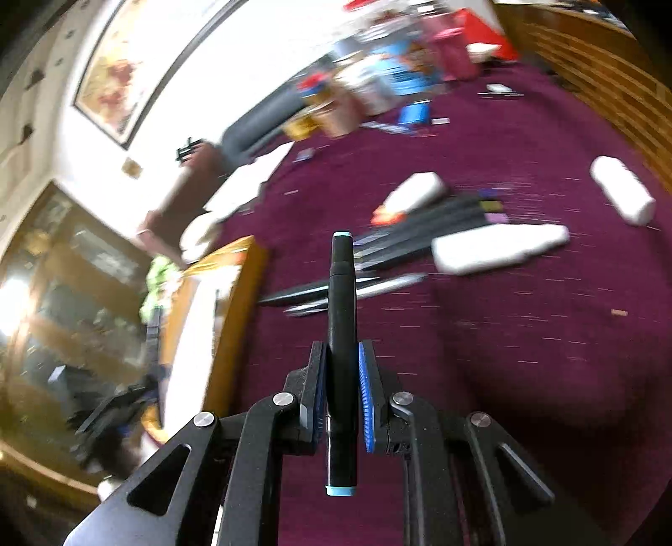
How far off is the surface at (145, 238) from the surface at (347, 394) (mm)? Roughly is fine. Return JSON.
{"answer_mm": 1604}
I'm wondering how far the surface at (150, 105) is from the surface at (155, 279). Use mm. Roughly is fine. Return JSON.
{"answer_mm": 1569}
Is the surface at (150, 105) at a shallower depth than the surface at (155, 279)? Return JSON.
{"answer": true}
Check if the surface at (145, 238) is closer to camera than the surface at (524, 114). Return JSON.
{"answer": false}
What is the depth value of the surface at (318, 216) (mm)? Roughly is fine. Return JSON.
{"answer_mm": 344}
